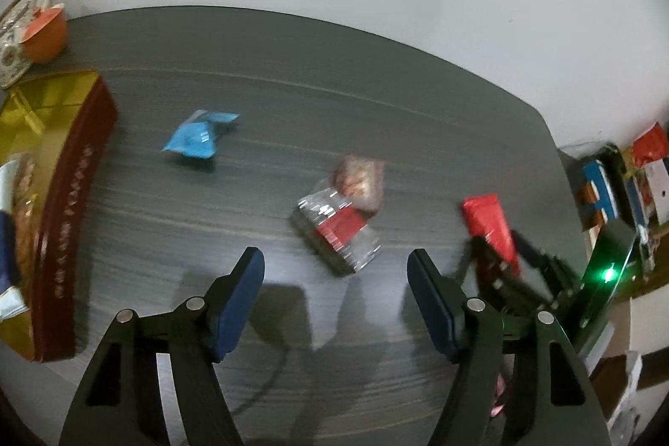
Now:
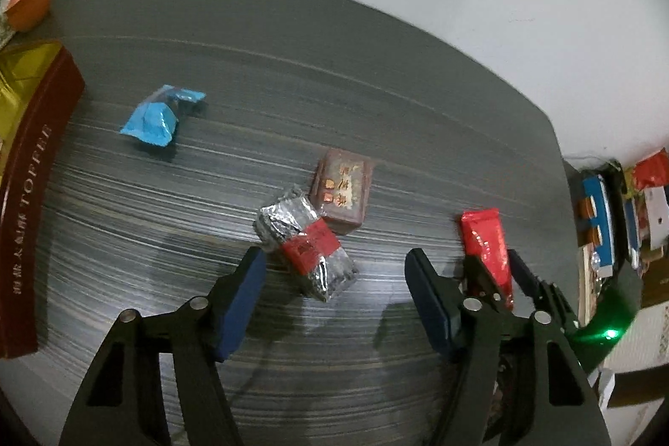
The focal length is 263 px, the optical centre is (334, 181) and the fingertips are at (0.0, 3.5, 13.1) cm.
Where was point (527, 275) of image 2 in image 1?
[531, 247]
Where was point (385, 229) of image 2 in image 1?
[398, 218]
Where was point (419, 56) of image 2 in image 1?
[416, 71]
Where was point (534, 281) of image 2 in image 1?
[538, 253]
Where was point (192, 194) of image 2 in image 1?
[231, 198]
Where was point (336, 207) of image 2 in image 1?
[356, 198]
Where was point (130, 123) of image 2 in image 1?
[173, 142]
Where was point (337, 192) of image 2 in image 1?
[355, 186]
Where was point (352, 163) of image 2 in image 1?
[365, 164]
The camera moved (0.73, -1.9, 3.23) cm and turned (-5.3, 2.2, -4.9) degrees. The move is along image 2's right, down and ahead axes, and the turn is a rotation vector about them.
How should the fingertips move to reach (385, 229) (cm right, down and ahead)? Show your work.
In image 1: (398, 218)
Lens distortion: small
Corrected for the turn = (398, 218) rotated by (5.3, -2.2, 4.9) degrees = (385, 198)
Disparity in y = 198 - 229 = -31 px
Pixels from centre = 198 - 181 = 17 px
Depth = (focal length × move down - pixels from centre × move ahead) / disparity = (263 × (-1.9) - 17 × 3.23) / (-31) = (-499.7 - 54.91) / (-31) = -554.61 / (-31) = 17.9 cm
Right of the camera = (x - centre x) × depth / focal length = (385 - 334) × 17.9 / 263 = 3.5 cm
Down from the camera = (y - centre y) × depth / focal length = (229 - 181) × 17.9 / 263 = 3.3 cm
From the fingertips = (right, down, depth) - fingertips = (3.5, 3.3, 17.9) - (0.0, 3.5, 13.1) = (3.5, -0.2, 4.8) cm
Between the fingers? no
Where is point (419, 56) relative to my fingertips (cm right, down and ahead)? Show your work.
In image 1: (416, 71)
Lens distortion: too large to triangulate
Depth by eye ≈ 27.8 cm
Right of the camera ≈ 10.3 cm
Down from the camera ≈ -15.0 cm
From the fingertips = (right, down, depth) - fingertips = (10.3, -15.0, 27.8) - (0.0, 3.5, 13.1) = (10.3, -18.5, 14.7) cm
Between the fingers? no
